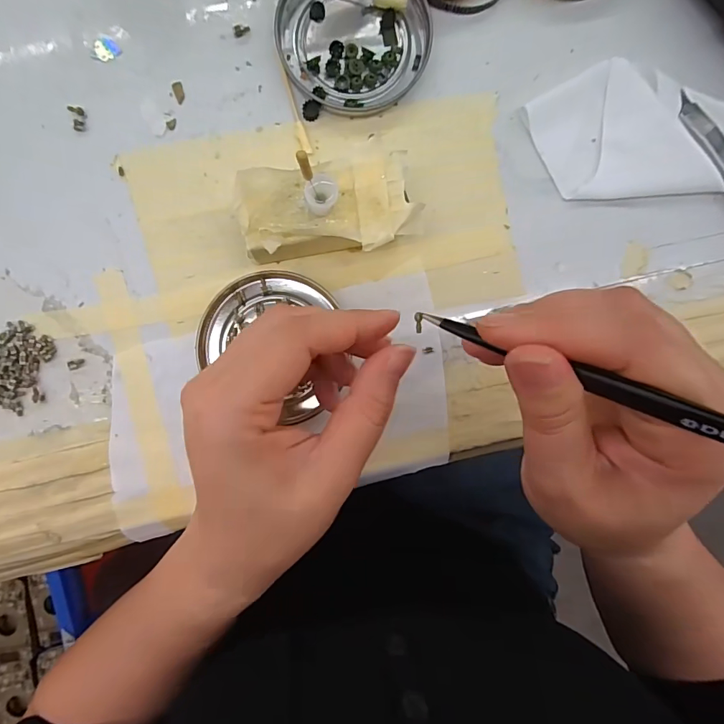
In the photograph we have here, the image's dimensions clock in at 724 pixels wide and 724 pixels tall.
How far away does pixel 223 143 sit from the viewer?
0.757 ft

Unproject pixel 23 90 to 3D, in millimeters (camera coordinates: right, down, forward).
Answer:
(-176, -141, 216)

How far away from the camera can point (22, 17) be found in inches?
8.58

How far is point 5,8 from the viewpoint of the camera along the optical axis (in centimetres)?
21.6

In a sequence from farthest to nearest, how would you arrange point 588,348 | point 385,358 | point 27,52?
point 27,52 → point 385,358 → point 588,348

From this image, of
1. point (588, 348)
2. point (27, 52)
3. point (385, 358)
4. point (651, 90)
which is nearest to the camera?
point (588, 348)

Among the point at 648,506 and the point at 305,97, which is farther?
the point at 305,97

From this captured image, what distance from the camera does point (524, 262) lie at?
0.803 feet

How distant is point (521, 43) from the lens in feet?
0.798

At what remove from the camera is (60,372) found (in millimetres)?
222

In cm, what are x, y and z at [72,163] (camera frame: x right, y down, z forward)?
(-15.5, -10.6, 22.3)

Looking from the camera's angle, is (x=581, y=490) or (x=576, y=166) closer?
(x=581, y=490)

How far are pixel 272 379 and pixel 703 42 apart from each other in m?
0.289

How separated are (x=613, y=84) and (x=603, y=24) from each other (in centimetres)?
3.3

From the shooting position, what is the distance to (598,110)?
0.245 meters

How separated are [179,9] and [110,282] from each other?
149 mm

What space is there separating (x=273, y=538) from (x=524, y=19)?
29.1 centimetres

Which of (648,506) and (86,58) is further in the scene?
(86,58)

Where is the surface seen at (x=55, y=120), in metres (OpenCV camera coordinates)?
(-0.162, -0.127, 0.220)

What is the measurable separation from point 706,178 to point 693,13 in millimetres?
85

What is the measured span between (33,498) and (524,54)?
35.4 cm

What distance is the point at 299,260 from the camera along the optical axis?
0.770 ft

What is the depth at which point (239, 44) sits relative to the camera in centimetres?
22.9
